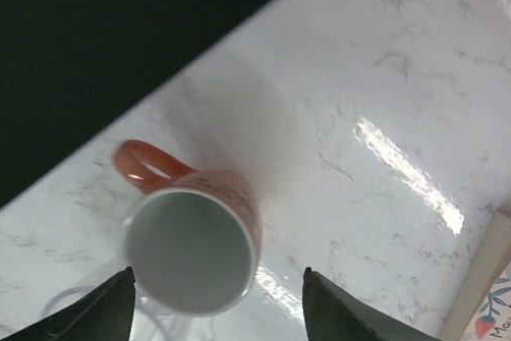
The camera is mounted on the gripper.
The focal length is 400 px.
> If rows were numbered upward starting from the bottom edge, which of the book at pixel column 500, row 315 or the mug at pixel column 196, row 220 would be in a higher-numbered row?
1. the book
2. the mug
2
> Seen from the camera, does reaching the book at pixel column 500, row 315 from its right put the hand between the mug at pixel column 196, row 220 and the book at pixel column 500, row 315?
1. yes
2. no
2
